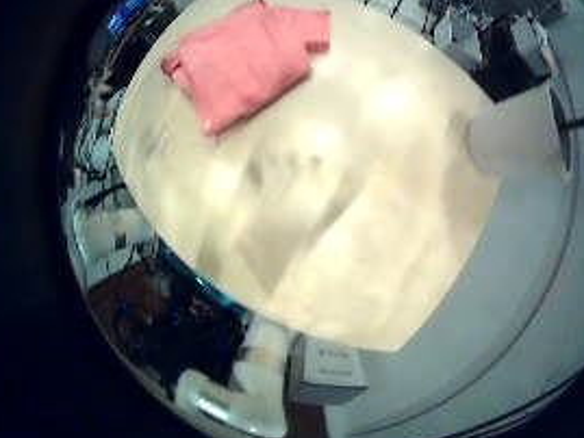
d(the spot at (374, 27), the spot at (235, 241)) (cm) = 55.7
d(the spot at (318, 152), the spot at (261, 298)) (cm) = 32.0
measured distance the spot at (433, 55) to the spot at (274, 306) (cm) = 69.0
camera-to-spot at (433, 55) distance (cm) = 14.4
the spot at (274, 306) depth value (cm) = 36.0
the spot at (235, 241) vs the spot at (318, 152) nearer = spot at (318, 152)
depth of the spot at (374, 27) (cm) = 16.3
